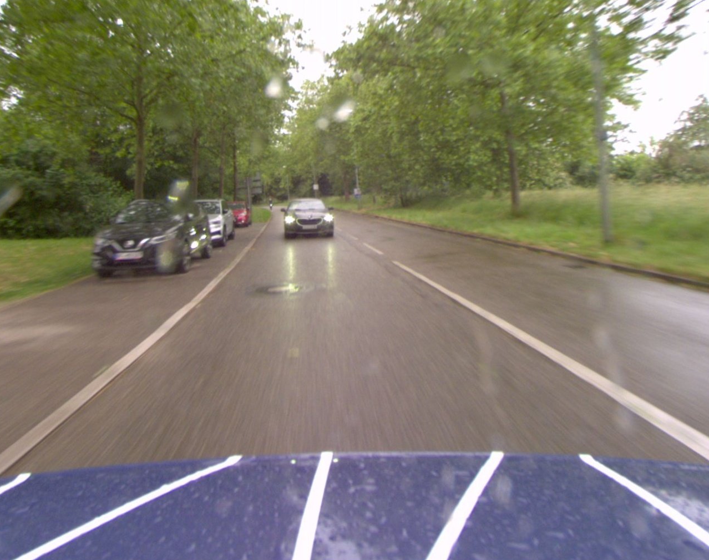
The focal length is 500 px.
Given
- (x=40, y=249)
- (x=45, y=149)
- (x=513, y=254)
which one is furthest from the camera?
(x=45, y=149)

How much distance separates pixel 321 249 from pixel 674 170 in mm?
50701

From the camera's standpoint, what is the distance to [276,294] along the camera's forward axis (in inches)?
346

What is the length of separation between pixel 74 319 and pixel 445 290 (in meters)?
5.72

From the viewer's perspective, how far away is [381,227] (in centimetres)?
2337

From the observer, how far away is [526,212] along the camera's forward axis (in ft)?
61.5

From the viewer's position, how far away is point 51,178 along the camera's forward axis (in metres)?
20.0

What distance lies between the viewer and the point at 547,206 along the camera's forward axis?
18.4m

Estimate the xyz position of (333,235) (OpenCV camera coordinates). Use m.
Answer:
(-0.89, -1.84, 20.02)

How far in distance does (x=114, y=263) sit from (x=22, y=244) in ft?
38.4

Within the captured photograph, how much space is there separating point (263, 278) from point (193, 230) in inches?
83.5

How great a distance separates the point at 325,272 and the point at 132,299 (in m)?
4.02

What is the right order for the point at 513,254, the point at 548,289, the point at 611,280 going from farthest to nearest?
the point at 513,254 > the point at 611,280 > the point at 548,289

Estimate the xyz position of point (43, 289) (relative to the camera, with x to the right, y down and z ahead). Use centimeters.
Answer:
(-594, 15, 943)

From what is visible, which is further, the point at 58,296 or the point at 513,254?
the point at 513,254

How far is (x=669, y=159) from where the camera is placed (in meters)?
53.0

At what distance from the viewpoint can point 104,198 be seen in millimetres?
25537

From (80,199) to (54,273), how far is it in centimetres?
1202

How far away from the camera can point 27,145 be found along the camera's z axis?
20368mm

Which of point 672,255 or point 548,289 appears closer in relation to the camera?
point 548,289

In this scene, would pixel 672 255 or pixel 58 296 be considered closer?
pixel 58 296

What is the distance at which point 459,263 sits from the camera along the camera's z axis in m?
11.6

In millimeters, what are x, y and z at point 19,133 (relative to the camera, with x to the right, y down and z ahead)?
(-12820, -5523, 17966)
